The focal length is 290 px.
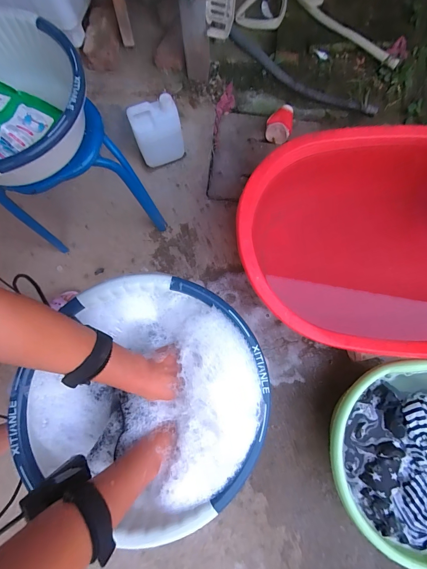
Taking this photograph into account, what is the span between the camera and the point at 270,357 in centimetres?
96.1

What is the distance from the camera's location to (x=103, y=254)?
1009mm

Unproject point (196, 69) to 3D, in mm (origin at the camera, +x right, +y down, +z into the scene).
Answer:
(-65, -803, 1070)

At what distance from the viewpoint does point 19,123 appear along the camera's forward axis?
0.58 metres

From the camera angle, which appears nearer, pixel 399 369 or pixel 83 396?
pixel 83 396

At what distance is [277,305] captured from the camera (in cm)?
75.1

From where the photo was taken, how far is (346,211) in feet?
3.07

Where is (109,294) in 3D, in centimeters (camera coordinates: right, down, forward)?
(-15.7, 1.5, 43.2)

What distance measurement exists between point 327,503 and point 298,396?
313mm

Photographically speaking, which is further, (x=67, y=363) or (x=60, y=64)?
(x=60, y=64)

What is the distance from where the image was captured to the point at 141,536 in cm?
35.4

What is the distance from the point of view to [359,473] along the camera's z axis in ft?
2.44

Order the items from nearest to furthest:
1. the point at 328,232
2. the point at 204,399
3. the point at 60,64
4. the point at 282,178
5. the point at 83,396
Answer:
the point at 204,399 → the point at 83,396 → the point at 60,64 → the point at 282,178 → the point at 328,232

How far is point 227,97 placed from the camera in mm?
1099

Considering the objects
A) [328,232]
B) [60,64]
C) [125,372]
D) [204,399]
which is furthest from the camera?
[328,232]

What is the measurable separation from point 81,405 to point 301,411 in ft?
2.34

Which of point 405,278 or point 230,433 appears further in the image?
point 405,278

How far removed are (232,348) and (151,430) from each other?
16.1 cm

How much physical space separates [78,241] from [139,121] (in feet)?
1.49

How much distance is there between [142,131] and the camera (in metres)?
0.91

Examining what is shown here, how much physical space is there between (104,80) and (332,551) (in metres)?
1.79

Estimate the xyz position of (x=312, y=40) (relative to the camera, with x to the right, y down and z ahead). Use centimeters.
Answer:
(38.4, -94.4, 110.5)

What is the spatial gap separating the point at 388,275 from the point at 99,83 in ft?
4.26
